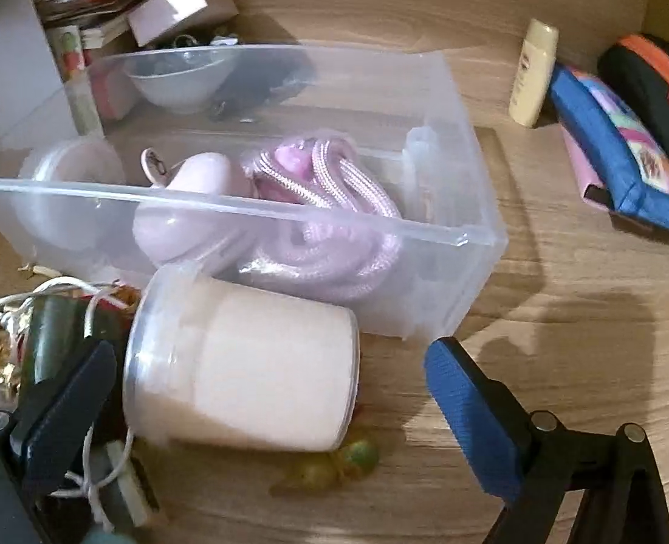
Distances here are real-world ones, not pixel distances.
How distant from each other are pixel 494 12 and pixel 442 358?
326 millimetres

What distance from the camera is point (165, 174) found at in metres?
0.152

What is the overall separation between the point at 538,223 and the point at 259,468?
0.718ft

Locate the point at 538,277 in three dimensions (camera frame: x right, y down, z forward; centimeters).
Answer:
(12.2, 0.6, 19.9)

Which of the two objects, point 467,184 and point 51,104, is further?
point 51,104

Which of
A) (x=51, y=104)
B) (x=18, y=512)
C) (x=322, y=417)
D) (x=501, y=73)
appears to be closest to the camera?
(x=18, y=512)

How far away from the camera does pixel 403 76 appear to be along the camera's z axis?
21.8 centimetres

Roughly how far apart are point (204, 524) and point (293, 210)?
121 mm

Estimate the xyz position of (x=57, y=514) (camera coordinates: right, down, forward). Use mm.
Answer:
(-92, 92, 86)

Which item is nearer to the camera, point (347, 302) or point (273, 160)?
point (347, 302)

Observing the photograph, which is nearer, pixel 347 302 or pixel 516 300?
pixel 347 302

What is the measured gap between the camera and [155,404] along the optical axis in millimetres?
92

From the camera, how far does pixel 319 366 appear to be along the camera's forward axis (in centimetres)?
10.7

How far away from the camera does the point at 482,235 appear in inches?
4.26

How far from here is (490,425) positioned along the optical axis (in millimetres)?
76

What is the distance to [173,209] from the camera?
12.0 centimetres

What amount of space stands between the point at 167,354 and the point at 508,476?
0.294 ft

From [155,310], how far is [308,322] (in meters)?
0.045

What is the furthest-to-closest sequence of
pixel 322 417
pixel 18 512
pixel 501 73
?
pixel 501 73, pixel 322 417, pixel 18 512

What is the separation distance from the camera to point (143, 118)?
0.877ft

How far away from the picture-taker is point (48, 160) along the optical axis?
0.141 meters

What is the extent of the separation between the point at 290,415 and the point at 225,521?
0.199ft

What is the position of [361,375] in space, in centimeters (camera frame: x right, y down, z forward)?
(1.3, 4.5, 16.1)
